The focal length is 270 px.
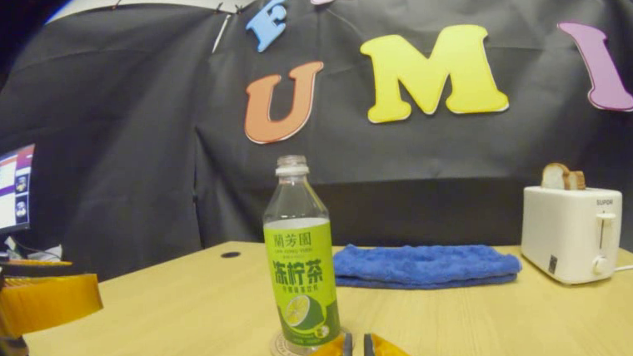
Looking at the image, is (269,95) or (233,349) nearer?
(233,349)

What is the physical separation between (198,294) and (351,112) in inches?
27.01

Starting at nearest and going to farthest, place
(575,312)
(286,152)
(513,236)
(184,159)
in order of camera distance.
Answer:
(575,312), (513,236), (286,152), (184,159)

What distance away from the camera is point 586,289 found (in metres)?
0.226

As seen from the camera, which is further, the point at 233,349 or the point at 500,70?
the point at 500,70

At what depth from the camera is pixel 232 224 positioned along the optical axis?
3.729ft

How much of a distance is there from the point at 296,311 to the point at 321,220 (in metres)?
0.097

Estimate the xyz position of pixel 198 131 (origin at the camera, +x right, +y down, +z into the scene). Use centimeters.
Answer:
(-56.3, -28.2, 122.5)

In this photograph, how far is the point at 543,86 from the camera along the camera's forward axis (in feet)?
1.633

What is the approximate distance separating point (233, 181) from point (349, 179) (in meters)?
0.537

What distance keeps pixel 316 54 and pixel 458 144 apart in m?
0.620

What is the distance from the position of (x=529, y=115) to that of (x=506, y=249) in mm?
398

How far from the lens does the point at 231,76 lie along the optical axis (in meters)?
1.177

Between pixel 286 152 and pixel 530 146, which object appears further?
pixel 286 152

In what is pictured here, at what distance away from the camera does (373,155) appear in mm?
772

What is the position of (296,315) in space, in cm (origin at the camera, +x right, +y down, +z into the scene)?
(-2.2, 13.9, 21.9)

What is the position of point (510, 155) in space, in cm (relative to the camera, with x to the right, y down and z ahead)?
(46.9, -9.4, 55.9)

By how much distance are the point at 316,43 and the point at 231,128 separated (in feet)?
1.714

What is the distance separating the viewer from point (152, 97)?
40.60 inches

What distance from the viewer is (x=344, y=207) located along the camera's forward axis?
0.824 meters

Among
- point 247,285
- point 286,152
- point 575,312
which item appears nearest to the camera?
point 575,312

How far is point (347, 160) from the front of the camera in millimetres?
818

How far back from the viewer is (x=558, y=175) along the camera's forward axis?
1.188 feet
